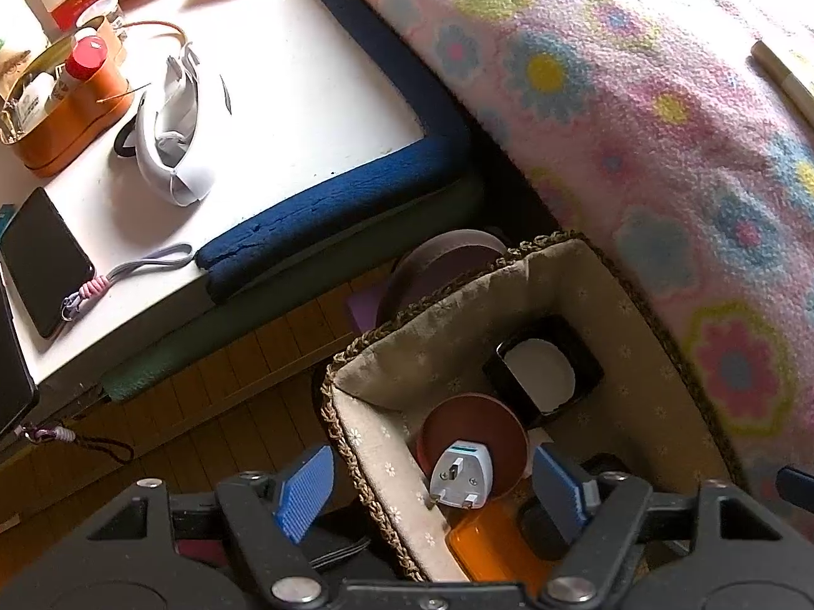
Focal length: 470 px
left or right: which way does the orange tin at (70, 113) go to reach the brown round dish at (476, 437)?
right
i want the orange tin at (70, 113) where the white plug adapter at (462, 476) is. how far left/right, up/down and forward/back in camera terms? I need it in cm. Use signs: + is right and up and forward.
[+35.0, -29.3, -0.3]
Would a 7.3 cm gap between the fingers be too small for the white plug adapter?
No
Using the woven basket at (364, 368) as the origin, is the white plug adapter up or down along the image's vertical axis?
down
To get the woven basket at (364, 368) over to the white headset, would it have to go right or left in the image?
left
Toward the white plug adapter, does the white headset need to move up or down in the image?
down
On the screen, to get to the white headset, which vertical direction does the brown round dish at (476, 437) need to take?
up
